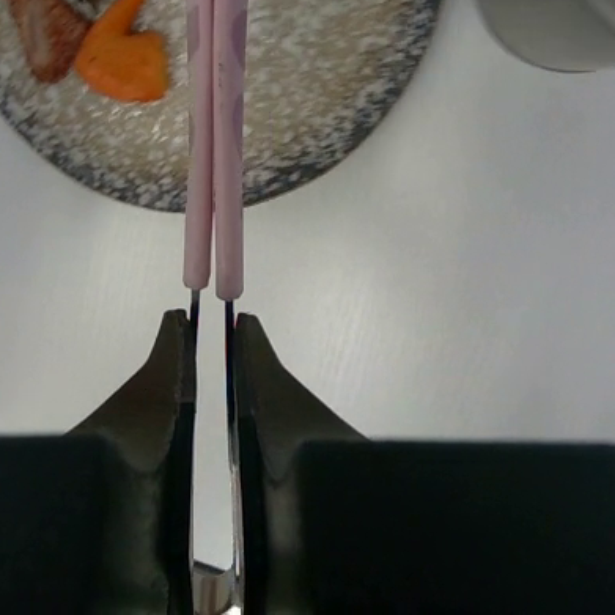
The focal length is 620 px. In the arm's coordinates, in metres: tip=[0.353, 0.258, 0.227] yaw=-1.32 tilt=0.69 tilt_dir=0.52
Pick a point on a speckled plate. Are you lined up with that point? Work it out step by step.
Speckled plate: pixel (345, 35)
Where the gripper would land if lowered vertically: (304, 200)
Offset right in the picture ≈ 0.021 m
Offset up in the picture ≈ 0.089 m
Picture right, in the arm's axes = (cos(yaw), sin(yaw)) = (cos(-1.32), sin(-1.32)) = (0.248, -0.969)
Picture up, in the arm's axes = (-sin(yaw), cos(yaw)) = (0.969, 0.248)
Move = offset right × picture right + offset up × picture up = 0.021 × (0.248, -0.969) + 0.089 × (0.969, 0.248) = (0.091, 0.002) m
Goal = tip + move = (0.353, 0.258) + (0.091, 0.002) = (0.444, 0.260) m
Length of the move = √(0.091² + 0.002²) = 0.091 m
Lined up (within 0.02 m)? 0.091 ≥ 0.02, so no
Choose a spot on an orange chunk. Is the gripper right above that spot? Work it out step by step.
Orange chunk: pixel (121, 55)
Where the gripper would land if lowered vertically: (304, 200)
Offset right in the picture ≈ -0.095 m
Offset up in the picture ≈ 0.080 m
Picture right, in the arm's axes = (cos(yaw), sin(yaw)) = (cos(-1.32), sin(-1.32)) = (0.248, -0.969)
Picture up, in the arm's axes = (-sin(yaw), cos(yaw)) = (0.969, 0.248)
Move = offset right × picture right + offset up × picture up = -0.095 × (0.248, -0.969) + 0.080 × (0.969, 0.248) = (0.054, 0.112) m
Goal = tip + move = (0.353, 0.258) + (0.054, 0.112) = (0.407, 0.370) m
Length of the move = √(0.054² + 0.112²) = 0.124 m
Lined up (within 0.02 m)? 0.124 ≥ 0.02, so no
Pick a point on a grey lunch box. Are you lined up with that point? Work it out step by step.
Grey lunch box: pixel (533, 2)
Where the gripper would land if lowered vertically: (304, 200)
Offset right in the picture ≈ 0.090 m
Offset up in the picture ≈ 0.087 m
Picture right, in the arm's axes = (cos(yaw), sin(yaw)) = (cos(-1.32), sin(-1.32)) = (0.248, -0.969)
Picture up, in the arm's axes = (-sin(yaw), cos(yaw)) = (0.969, 0.248)
Move = offset right × picture right + offset up × picture up = 0.090 × (0.248, -0.969) + 0.087 × (0.969, 0.248) = (0.107, -0.066) m
Goal = tip + move = (0.353, 0.258) + (0.107, -0.066) = (0.460, 0.192) m
Length of the move = √(0.107² + (-0.066)²) = 0.126 m
Lined up (within 0.02 m)? 0.126 ≥ 0.02, so no
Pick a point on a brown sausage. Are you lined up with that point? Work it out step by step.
Brown sausage: pixel (33, 10)
Where the gripper would land if lowered vertically: (304, 200)
Offset right in the picture ≈ -0.151 m
Offset up in the picture ≈ 0.108 m
Picture right, in the arm's axes = (cos(yaw), sin(yaw)) = (cos(-1.32), sin(-1.32)) = (0.248, -0.969)
Picture up, in the arm's axes = (-sin(yaw), cos(yaw)) = (0.969, 0.248)
Move = offset right × picture right + offset up × picture up = -0.151 × (0.248, -0.969) + 0.108 × (0.969, 0.248) = (0.067, 0.173) m
Goal = tip + move = (0.353, 0.258) + (0.067, 0.173) = (0.420, 0.431) m
Length of the move = √(0.067² + 0.173²) = 0.186 m
Lined up (within 0.02 m)? 0.186 ≥ 0.02, so no
